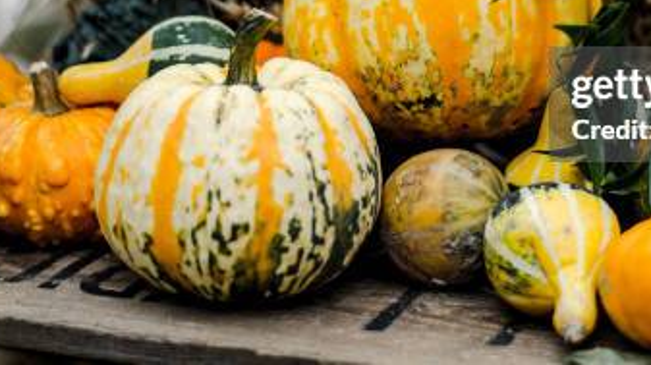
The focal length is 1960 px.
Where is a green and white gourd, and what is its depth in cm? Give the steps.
Location: (147, 60)
Endpoints: (60, 93), (228, 28)
Span in the image = sqrt((228 - 60)^2 + (93 - 28)^2) = 180 px
True span: about 10.0 cm
Depth = focal length * true span / span in the image = 1960 * 10.0 / 180 = 108.9 cm
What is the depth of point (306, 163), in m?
0.931
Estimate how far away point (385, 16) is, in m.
1.019
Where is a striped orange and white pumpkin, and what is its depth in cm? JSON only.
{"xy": [433, 2], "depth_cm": 101.3}
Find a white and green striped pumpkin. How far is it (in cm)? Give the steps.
Location: (238, 176)
Endpoints: (95, 197), (377, 155)
Span in the image = sqrt((377 - 95)^2 + (197 - 155)^2) = 285 px
True span: about 13.5 cm
Depth = focal length * true span / span in the image = 1960 * 13.5 / 285 = 92.8 cm
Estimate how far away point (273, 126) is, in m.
0.931
